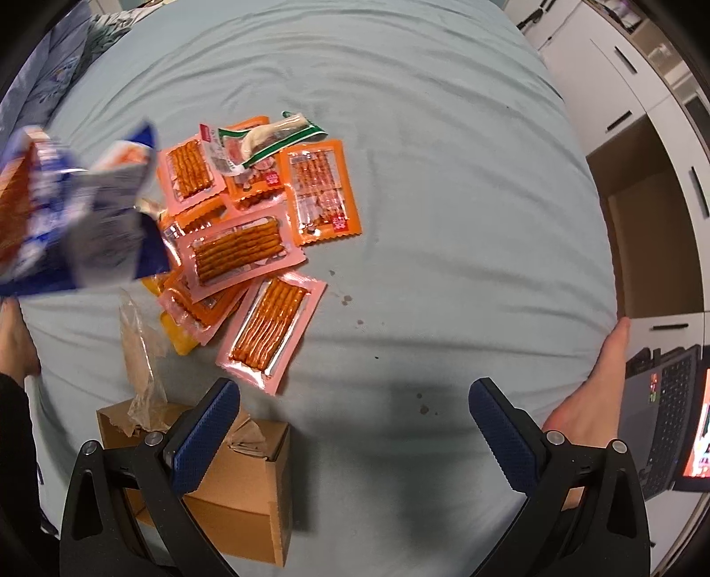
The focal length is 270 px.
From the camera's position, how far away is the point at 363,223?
0.249m

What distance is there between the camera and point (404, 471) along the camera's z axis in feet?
0.757

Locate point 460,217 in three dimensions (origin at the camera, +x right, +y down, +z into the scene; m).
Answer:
(0.110, -0.084, 0.256)

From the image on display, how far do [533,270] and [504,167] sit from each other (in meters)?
0.128

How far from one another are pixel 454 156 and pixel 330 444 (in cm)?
32.6

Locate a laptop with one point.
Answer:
[666,417]

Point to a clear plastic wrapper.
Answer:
[142, 364]

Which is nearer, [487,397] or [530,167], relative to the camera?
[487,397]

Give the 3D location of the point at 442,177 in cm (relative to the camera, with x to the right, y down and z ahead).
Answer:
(9.4, -13.0, 25.9)

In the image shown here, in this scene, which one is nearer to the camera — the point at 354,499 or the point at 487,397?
the point at 487,397

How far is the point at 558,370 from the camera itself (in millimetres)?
250

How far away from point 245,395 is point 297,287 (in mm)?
111

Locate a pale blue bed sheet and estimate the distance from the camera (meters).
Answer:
[444,178], 0.259 meters

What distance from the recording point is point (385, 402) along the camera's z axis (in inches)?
9.28

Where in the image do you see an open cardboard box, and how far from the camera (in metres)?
(231, 497), 0.208 metres

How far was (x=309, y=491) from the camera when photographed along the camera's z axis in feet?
0.728

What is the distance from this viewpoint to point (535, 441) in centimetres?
6.0

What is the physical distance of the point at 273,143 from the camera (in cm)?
23.9

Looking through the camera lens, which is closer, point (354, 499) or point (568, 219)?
point (354, 499)

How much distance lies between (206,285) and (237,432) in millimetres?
127

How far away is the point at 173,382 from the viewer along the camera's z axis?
22.2 centimetres
